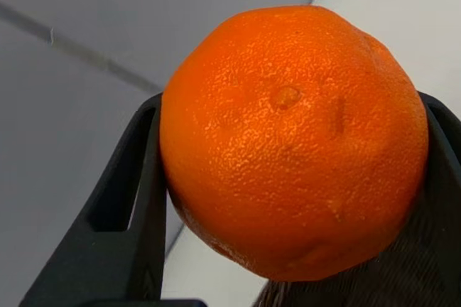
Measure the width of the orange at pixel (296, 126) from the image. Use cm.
I'd say 6.4 centimeters.
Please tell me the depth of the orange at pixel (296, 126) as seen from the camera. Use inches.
That's 3.2 inches.
